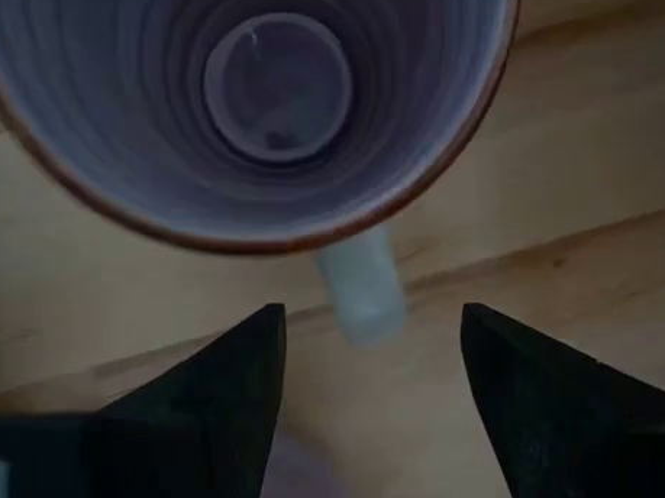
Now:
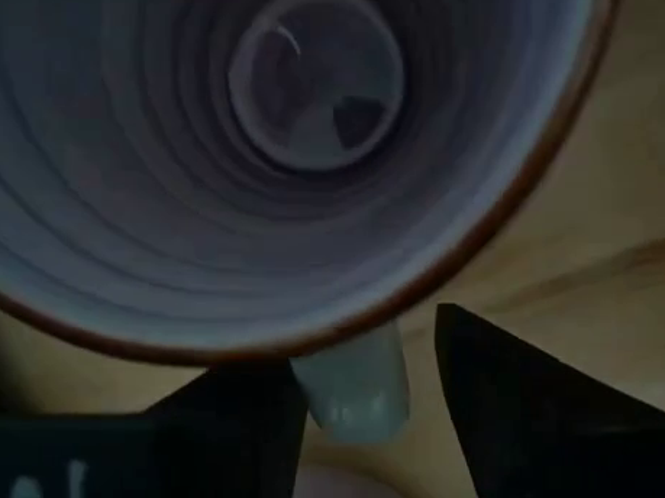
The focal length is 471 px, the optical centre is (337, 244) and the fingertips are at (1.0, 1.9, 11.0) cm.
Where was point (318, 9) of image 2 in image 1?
[282, 30]
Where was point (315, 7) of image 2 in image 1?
[279, 28]
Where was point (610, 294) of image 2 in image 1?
[488, 288]
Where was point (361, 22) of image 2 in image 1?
[321, 47]
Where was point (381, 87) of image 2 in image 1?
[331, 103]
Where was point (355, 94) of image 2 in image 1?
[309, 106]
